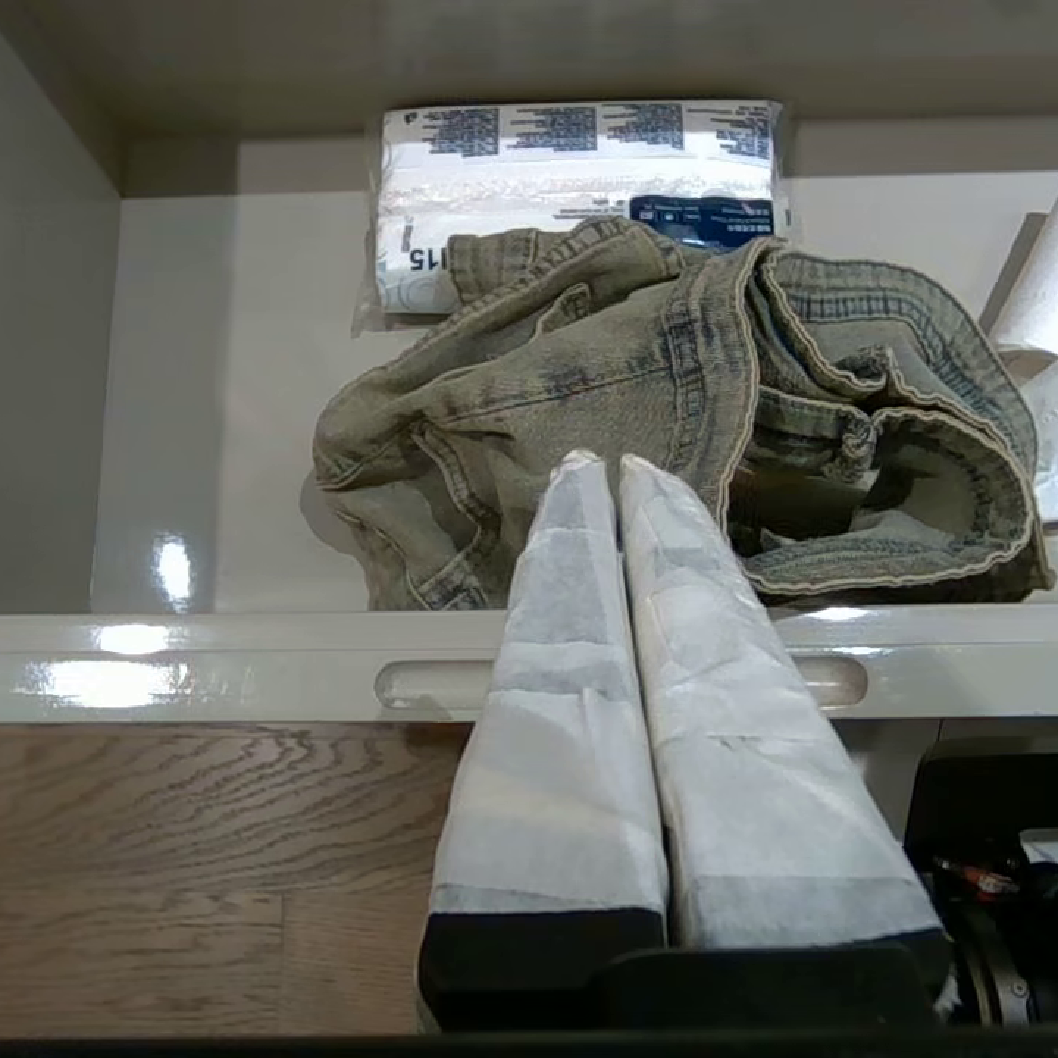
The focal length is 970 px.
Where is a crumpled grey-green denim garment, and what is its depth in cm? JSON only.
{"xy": [672, 413], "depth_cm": 29.9}
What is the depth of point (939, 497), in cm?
30.6
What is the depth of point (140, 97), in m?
0.454
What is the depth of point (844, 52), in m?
0.434
